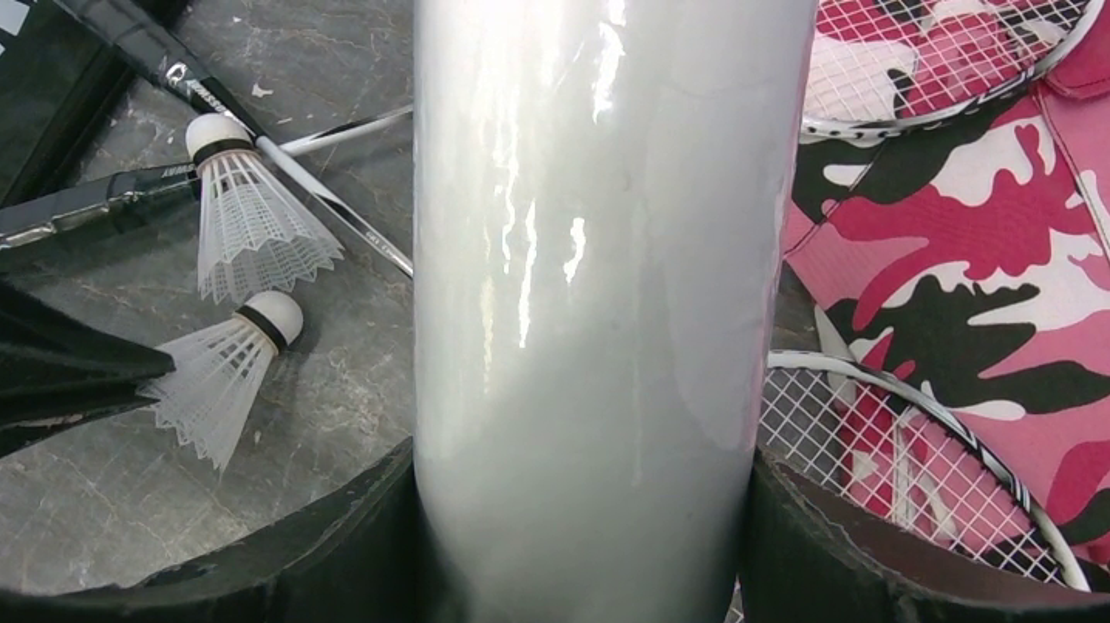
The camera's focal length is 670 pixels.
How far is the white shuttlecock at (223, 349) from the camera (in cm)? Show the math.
Actual span ≈ 7.4 cm
Endpoints: (177, 434), (253, 296)
Span in the image = sqrt((253 - 177)^2 + (434 - 296)^2) = 158 px
Distance from the camera = focal length * actual span / span in the image = 670 * 7.4 / 158 = 31.4 cm
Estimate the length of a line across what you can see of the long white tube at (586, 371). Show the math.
Actual span ≈ 5.6 cm
Endpoints: (416, 371), (762, 371)
Span in the image = 762 - 416 = 346 px
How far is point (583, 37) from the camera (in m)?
0.083
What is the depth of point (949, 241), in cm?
30.9
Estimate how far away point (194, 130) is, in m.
0.292
